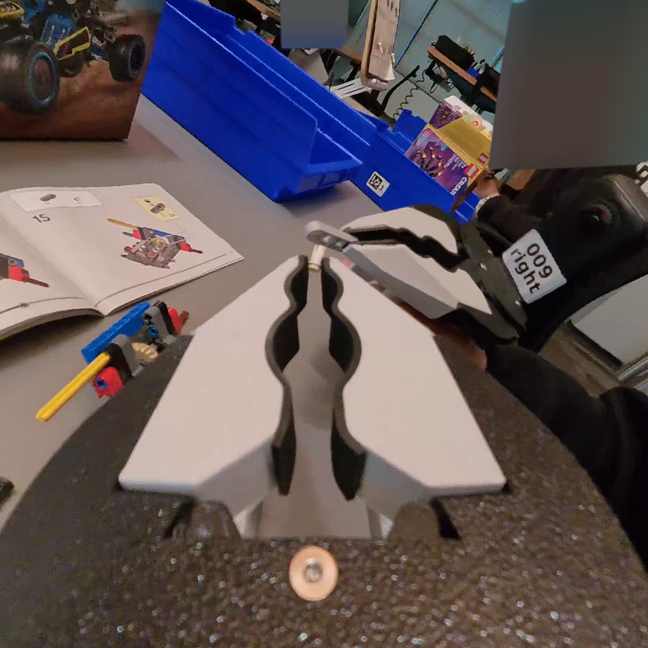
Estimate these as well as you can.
the depth at the surface at (12,100) in millimetres? Answer: 251
Is the gap between the camera and the surface at (119,621) smaller than 100 millimetres? Write 1 for yes and 0 for no. Answer: 1
Camera-to-surface at (469,189) range in millimetres? Answer: 717
Could you estimate how far the surface at (448,88) is from the camera in millimetres? Answer: 2792
What's the depth of the surface at (11,133) in this frame in millimetres? Answer: 267
how far away is the surface at (172,393) from the camera in this shot
I need it in millimetres. Answer: 81
Estimate the real-world distance between the surface at (119,621) and the surface at (172,393). I need it in millimetres. Answer: 40
